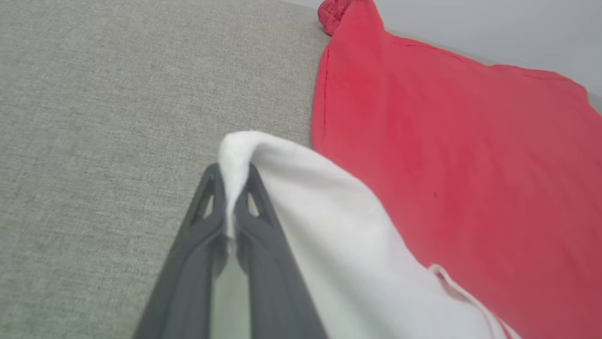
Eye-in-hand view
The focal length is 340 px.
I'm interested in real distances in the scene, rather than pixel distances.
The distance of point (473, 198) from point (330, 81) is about 12.2 centimetres.
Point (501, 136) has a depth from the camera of 29.3 centimetres.
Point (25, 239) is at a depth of 12.9 centimetres.
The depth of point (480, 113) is 30.6 centimetres.
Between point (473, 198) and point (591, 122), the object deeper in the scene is point (591, 122).
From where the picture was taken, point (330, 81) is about 25.5 centimetres away.
